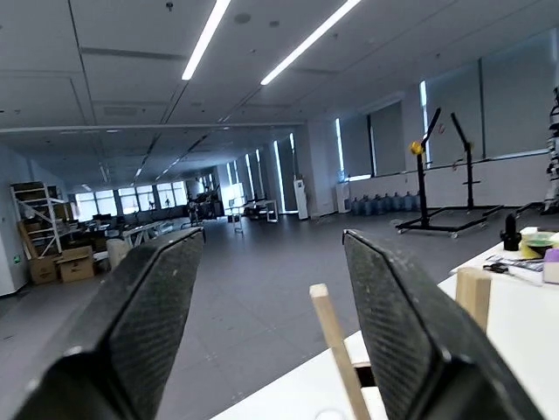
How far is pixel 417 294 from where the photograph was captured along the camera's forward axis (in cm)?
5.9

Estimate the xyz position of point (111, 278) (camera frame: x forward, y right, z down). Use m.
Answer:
(0.062, -0.039, 0.013)

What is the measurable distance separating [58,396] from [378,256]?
73 mm

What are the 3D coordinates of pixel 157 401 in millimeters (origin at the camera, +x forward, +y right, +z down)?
(66, -30, 44)

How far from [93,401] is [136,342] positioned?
12mm

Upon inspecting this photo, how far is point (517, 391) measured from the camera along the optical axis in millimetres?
43

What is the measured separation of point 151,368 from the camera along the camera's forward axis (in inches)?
2.50

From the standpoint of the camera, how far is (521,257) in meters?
0.875

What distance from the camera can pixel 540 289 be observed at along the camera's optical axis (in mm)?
677

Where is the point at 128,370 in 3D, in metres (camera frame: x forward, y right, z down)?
(0.055, -0.031, 0.030)

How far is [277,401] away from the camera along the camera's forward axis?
1.512 feet

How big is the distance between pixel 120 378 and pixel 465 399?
65 millimetres

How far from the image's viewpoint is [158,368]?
0.067 m

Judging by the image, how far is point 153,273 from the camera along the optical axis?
6.6 centimetres

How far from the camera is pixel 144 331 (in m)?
0.061
